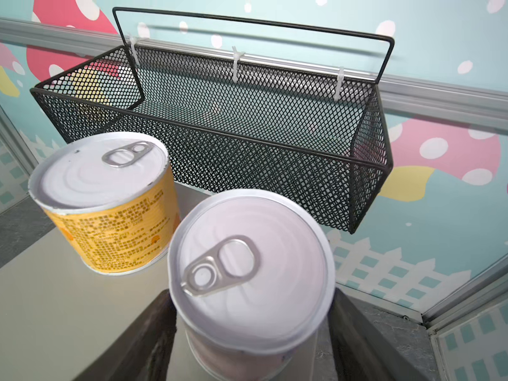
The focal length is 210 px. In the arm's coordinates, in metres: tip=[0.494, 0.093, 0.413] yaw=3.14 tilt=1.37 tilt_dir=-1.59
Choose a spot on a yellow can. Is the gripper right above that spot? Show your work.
Yellow can: pixel (101, 187)
Where the gripper would land: (249, 303)
Offset right in the picture ≈ -0.086 m
Offset up in the picture ≈ 0.053 m
Picture right, in the arm's axes = (cos(yaw), sin(yaw)) = (cos(3.14), sin(3.14)) = (-1.000, 0.002)
Picture up, in the arm's axes = (-sin(yaw), cos(yaw)) = (-0.002, -1.000)
Move = offset right · picture right + offset up · picture up = -0.086 · (-1.000, 0.002) + 0.053 · (-0.002, -1.000) = (0.086, -0.053) m
Target = tip + move = (0.494, 0.093) + (0.086, -0.053) = (0.580, 0.040) m
Length of the move = √(0.086² + (-0.053)²) = 0.101 m
Lined up (within 0.02 m)? 0.101 ≥ 0.02, so no
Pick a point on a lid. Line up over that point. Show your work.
Lid: pixel (251, 266)
Where the gripper would land: (249, 303)
Offset right in the picture ≈ -0.001 m
Offset up in the picture ≈ 0.008 m
Picture right, in the arm's axes = (cos(yaw), sin(yaw)) = (cos(3.14), sin(3.14)) = (-1.000, 0.002)
Picture up, in the arm's axes = (-sin(yaw), cos(yaw)) = (-0.002, -1.000)
Move = offset right · picture right + offset up · picture up = -0.001 · (-1.000, 0.002) + 0.008 · (-0.002, -1.000) = (0.001, -0.008) m
Target = tip + move = (0.494, 0.093) + (0.001, -0.008) = (0.495, 0.085) m
Length of the move = √(0.001² + (-0.008)²) = 0.008 m
Already lined up (within 0.02 m)? 0.008 < 0.02, so yes
